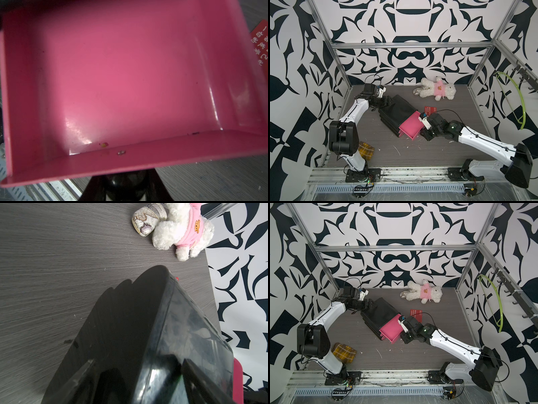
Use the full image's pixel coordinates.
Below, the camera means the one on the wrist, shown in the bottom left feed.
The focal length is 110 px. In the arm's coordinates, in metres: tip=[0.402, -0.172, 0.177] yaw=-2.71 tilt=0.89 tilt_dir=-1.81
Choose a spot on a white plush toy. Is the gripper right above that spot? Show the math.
White plush toy: pixel (183, 229)
Where the gripper would land: (137, 366)
Gap right in the image ≈ 0.254 m
Gap up in the image ≈ 0.313 m
Image right, in the arm's axes = (cos(yaw), sin(yaw)) = (cos(-2.71), sin(-2.71)) = (-0.908, -0.418)
Image up, in the arm's axes = (-sin(yaw), cos(yaw)) = (0.418, -0.908)
Move = gap right · image right + gap up · image up = 0.254 · (-0.908, -0.418) + 0.313 · (0.418, -0.908) = (-0.100, -0.390) m
New position = tip + move = (0.402, -0.172) + (-0.100, -0.390) = (0.302, -0.562) m
Distance to move = √((-0.100)² + (-0.390)²) = 0.403 m
Lined up (within 0.02 m)? 0.403 ≥ 0.02, so no
